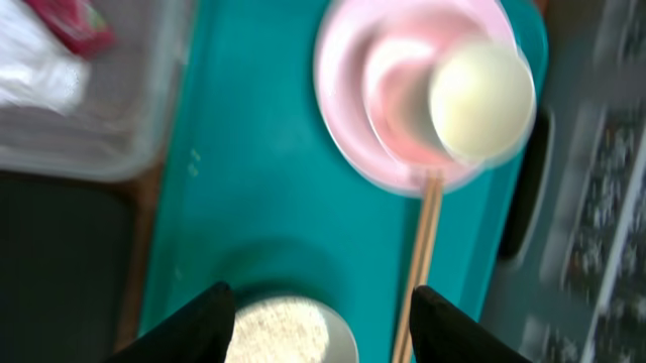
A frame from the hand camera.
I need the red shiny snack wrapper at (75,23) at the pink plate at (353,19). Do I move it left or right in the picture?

right

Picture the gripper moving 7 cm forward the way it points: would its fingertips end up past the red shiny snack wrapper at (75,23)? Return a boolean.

False

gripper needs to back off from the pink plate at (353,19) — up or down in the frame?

down

